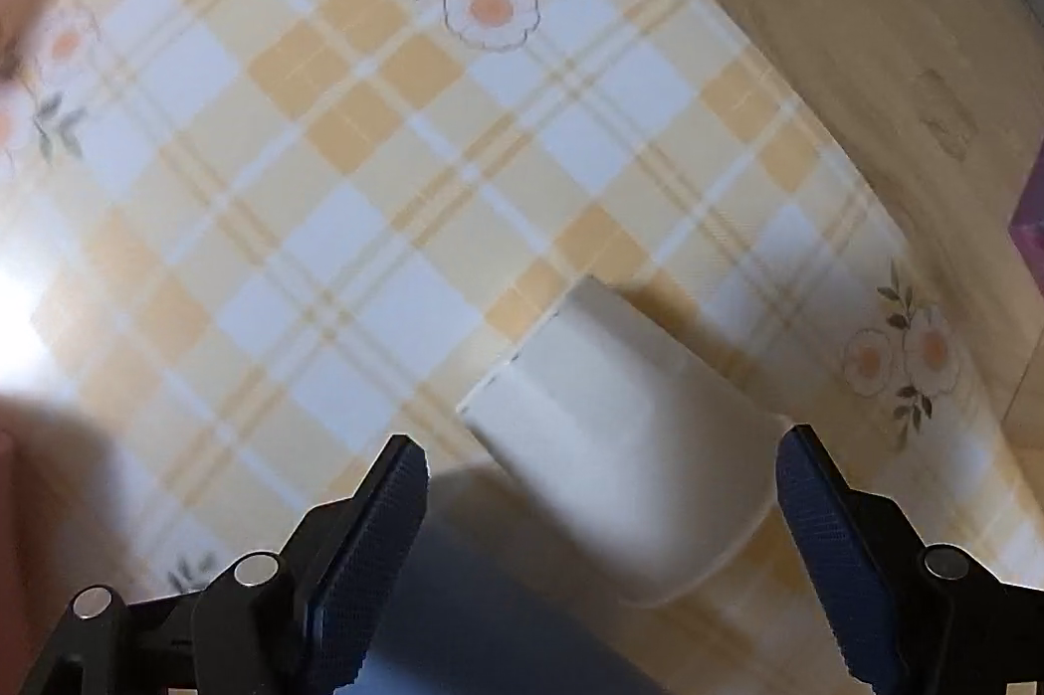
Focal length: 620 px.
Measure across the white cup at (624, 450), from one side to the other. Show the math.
Actual size ~ 4.9 cm
Opposite edges: (554, 521), (708, 366)
Size in pixels = sqrt((708 - 554)**2 + (521 - 366)**2) = 218 px
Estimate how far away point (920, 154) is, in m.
0.27
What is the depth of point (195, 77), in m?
0.15
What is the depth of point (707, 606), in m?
0.19
